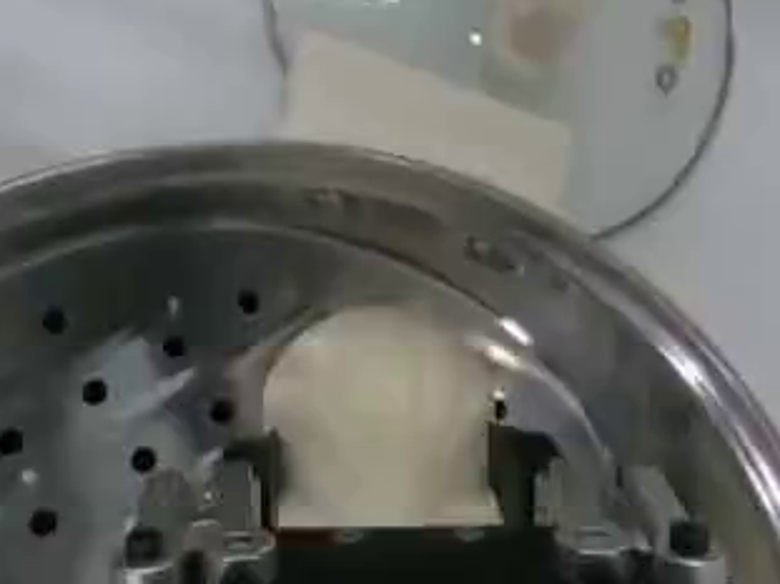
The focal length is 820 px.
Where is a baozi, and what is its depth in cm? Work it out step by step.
Pixel: (382, 412)
Endpoints: (262, 418), (490, 413)
Size in the image = √((490 − 262)² + (418 − 413)²) = 228 px
Actual size ≈ 5.5 cm
Depth = focal length × actual size / size in the image = 820 × 5.5 / 228 = 19.8 cm
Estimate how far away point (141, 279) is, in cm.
22.3
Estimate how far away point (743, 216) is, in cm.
47.5
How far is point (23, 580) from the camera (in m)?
0.21
